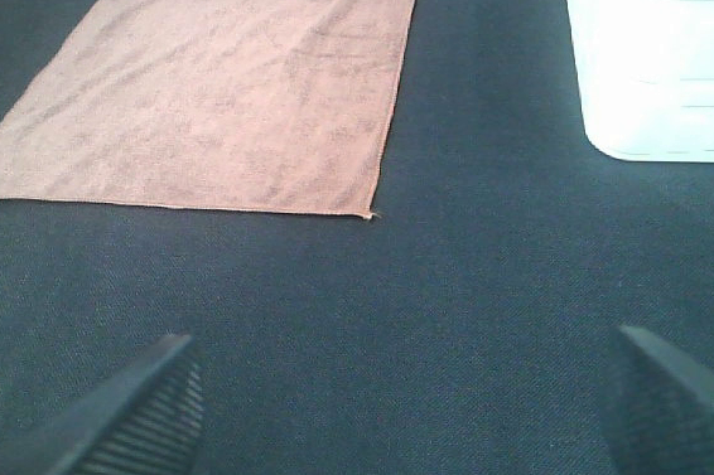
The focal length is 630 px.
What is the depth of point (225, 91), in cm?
53.9
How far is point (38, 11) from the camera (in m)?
0.627
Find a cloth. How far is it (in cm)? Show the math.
Pixel: (204, 90)
Opposite edges: (43, 70), (396, 89)
Size in pixels = √((396 − 43)² + (89 − 70)²) = 354 px
Physical size ≈ 31.8 cm
Distance from the camera = focal length × physical size / size in pixels = 630 × 31.8 / 354 = 56.6 cm
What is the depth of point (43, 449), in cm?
7.9
